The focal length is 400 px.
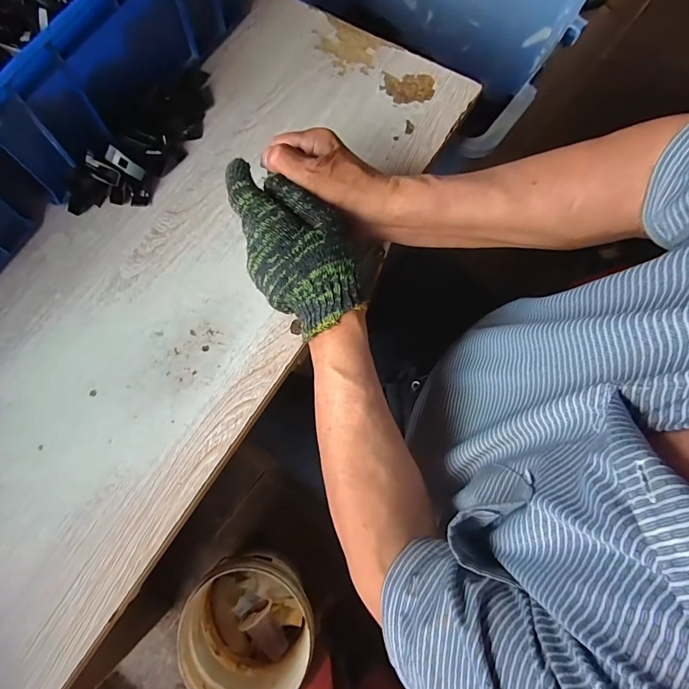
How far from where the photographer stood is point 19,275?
0.371 meters

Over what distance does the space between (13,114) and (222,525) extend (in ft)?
3.201

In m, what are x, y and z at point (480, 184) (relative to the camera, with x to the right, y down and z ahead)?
(0.106, -0.128, 0.334)

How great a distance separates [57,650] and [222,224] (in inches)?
16.01

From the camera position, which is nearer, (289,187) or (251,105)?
(289,187)

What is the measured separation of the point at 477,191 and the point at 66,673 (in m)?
0.505

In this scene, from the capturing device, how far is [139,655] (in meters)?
0.971

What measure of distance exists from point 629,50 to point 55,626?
2323 millimetres

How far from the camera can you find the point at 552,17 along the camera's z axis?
26.21 inches

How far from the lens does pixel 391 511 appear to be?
11.95 inches

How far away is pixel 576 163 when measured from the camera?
0.334m

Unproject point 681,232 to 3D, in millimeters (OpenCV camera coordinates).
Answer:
(228, -76, 303)

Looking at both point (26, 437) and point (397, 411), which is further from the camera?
point (397, 411)

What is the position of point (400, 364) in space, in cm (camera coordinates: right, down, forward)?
(10.9, 4.1, 83.6)

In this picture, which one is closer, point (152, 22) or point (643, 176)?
point (643, 176)

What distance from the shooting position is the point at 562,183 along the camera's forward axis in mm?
331

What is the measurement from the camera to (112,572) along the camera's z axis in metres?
0.309

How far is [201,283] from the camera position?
1.271 feet

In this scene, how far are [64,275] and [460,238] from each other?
38.9cm

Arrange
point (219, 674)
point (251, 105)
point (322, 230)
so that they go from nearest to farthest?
point (322, 230)
point (251, 105)
point (219, 674)

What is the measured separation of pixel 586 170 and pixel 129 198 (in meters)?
0.417

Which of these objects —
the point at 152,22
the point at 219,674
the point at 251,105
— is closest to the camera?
the point at 152,22

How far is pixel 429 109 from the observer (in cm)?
45.6
